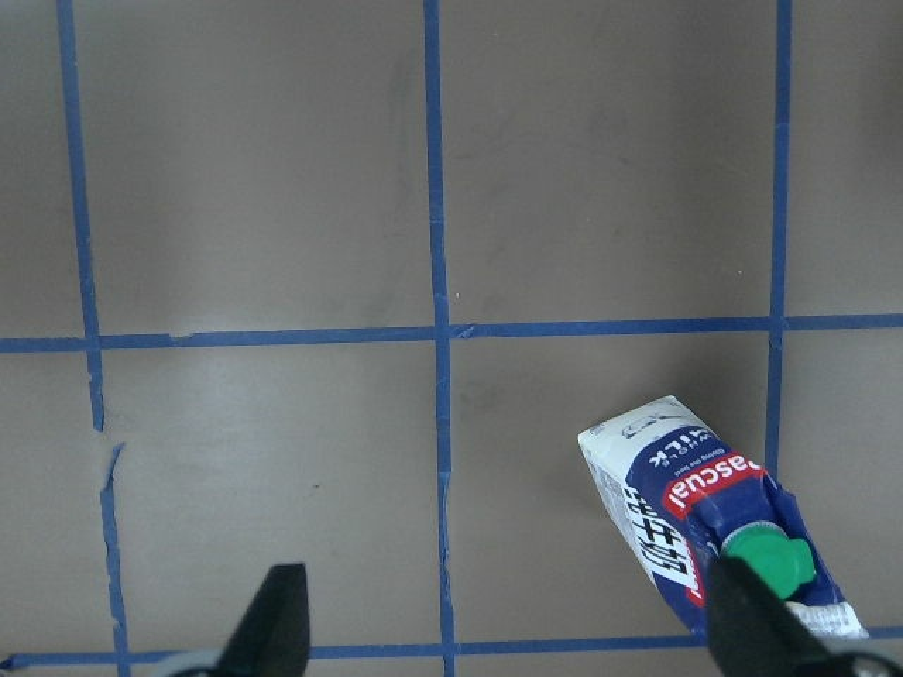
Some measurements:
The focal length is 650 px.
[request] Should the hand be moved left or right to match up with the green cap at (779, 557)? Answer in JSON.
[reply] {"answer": "right"}
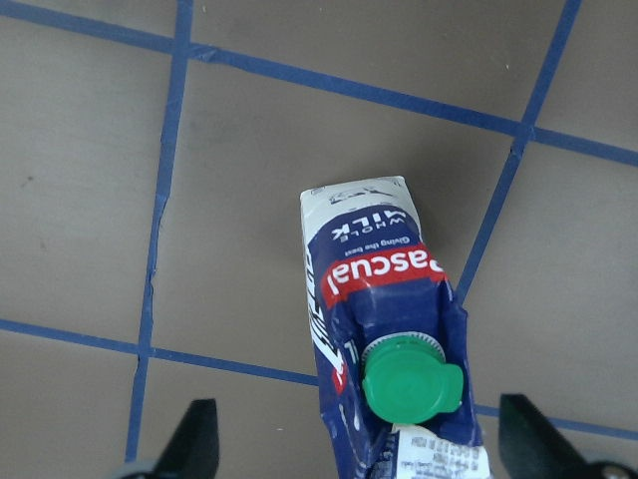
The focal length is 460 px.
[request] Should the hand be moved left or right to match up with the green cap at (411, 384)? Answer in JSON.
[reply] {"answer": "right"}
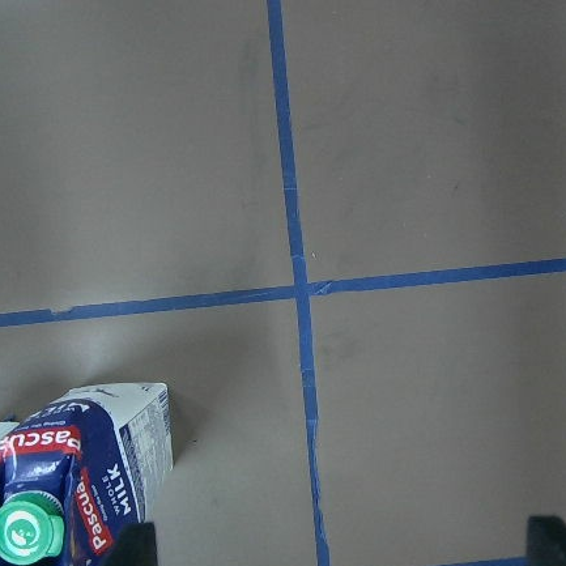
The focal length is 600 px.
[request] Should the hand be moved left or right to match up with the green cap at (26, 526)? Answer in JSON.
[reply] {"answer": "left"}
